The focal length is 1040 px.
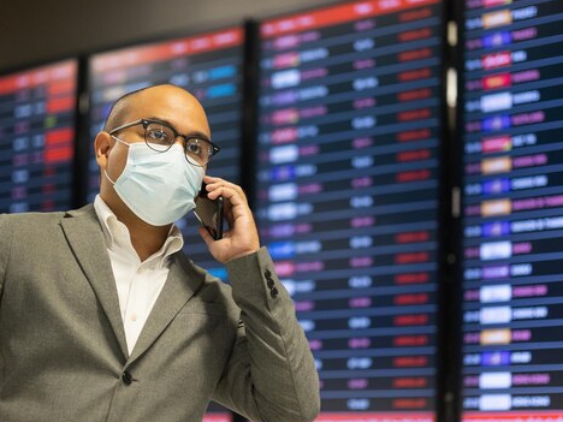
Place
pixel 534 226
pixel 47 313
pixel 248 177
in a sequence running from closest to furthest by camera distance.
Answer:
pixel 47 313
pixel 534 226
pixel 248 177

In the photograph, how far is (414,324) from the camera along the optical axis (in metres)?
3.80

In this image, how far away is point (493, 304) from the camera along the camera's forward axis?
3.62 m

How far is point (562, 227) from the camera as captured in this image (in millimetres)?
3541

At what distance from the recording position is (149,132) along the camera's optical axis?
2487 millimetres

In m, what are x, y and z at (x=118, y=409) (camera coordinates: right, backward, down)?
(-0.34, -2.19, 0.42)

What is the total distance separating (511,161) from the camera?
3.70 meters

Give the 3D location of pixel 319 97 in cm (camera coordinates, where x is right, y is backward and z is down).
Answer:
(15, -420, -45)

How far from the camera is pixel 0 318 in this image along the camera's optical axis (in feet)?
7.33

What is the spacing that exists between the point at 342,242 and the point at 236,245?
1.63m

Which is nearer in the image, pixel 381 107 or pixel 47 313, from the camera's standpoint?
pixel 47 313

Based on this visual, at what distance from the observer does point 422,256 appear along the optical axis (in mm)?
3837

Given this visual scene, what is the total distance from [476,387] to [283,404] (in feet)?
4.67

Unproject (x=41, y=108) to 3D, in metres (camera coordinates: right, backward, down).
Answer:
(-1.14, -4.92, -0.48)

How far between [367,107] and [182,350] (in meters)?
1.95

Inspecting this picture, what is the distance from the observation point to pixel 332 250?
4034 mm

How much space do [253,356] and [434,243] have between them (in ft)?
5.25

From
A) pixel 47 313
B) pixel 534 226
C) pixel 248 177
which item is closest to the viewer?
pixel 47 313

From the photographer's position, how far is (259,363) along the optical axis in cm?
234

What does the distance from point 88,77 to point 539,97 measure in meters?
2.14

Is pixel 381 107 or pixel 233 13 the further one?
pixel 233 13

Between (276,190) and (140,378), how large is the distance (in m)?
2.04
